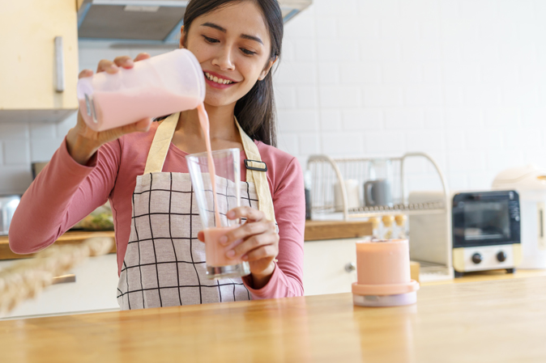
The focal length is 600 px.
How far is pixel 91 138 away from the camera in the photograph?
90 cm

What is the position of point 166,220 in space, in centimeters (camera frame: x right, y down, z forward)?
(-21, 8, 119)

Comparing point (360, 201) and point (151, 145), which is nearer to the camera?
point (151, 145)

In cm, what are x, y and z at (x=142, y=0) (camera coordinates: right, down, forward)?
(-45, -63, 208)

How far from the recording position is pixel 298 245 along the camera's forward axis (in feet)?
4.14

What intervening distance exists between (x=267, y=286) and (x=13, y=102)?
147 centimetres

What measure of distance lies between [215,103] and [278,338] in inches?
25.9

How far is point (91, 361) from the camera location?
0.60 metres

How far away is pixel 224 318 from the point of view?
79 cm

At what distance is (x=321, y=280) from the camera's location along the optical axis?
6.62 ft

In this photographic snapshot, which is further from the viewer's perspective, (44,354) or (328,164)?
(328,164)

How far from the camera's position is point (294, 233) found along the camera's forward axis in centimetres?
127

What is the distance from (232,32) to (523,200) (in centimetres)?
184

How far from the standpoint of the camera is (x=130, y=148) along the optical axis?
126 centimetres

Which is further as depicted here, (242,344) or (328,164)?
(328,164)

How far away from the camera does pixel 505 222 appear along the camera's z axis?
2456 millimetres

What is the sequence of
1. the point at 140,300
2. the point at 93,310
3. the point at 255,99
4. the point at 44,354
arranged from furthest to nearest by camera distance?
the point at 93,310 → the point at 255,99 → the point at 140,300 → the point at 44,354

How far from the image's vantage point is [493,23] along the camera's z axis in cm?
309

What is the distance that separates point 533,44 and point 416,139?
0.84 m

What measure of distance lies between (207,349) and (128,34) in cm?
207

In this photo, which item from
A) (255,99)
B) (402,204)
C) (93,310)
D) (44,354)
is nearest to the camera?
(44,354)

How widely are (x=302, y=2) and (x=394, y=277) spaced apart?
1604 millimetres

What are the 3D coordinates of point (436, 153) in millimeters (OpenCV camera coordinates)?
(811, -141, 3001)
